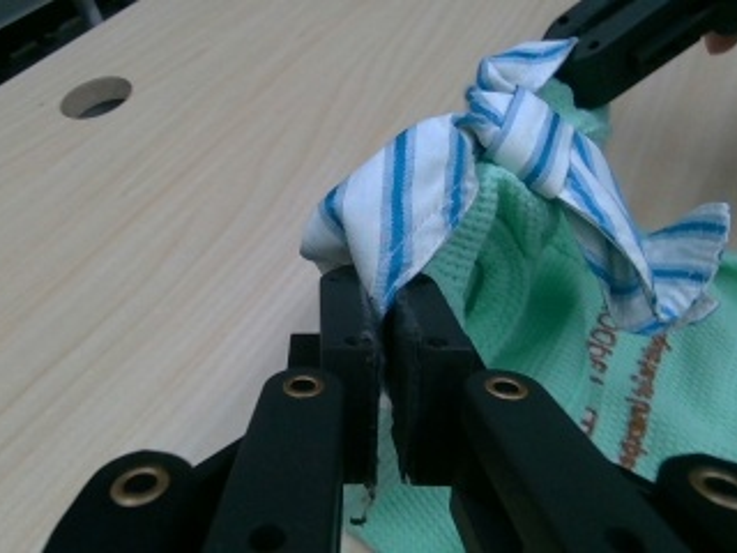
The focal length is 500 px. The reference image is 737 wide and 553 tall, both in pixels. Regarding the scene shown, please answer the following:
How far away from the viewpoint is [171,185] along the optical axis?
0.27 m

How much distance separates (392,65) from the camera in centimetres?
32.7

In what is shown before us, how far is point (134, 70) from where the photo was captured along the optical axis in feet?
1.13

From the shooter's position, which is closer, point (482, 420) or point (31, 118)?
point (482, 420)

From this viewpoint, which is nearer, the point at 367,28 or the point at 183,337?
the point at 183,337

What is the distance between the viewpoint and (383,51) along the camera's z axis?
0.34 m

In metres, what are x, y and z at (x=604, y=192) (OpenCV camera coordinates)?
(0.050, -0.018, 0.110)

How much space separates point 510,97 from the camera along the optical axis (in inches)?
4.45

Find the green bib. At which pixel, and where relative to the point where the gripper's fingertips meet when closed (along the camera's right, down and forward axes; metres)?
(717,381), offset (0.122, 0.029, 0.071)

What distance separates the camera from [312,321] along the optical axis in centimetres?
21.3

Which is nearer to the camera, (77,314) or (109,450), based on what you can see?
(109,450)

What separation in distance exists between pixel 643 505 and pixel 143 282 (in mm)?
222

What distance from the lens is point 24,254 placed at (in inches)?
9.56

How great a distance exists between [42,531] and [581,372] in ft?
0.65

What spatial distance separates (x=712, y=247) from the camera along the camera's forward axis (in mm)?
113

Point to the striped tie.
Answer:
(394, 208)

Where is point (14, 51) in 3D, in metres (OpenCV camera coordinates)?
(-1.251, -0.796, 1.663)

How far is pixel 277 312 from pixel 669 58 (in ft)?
0.54

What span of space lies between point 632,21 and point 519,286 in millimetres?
83
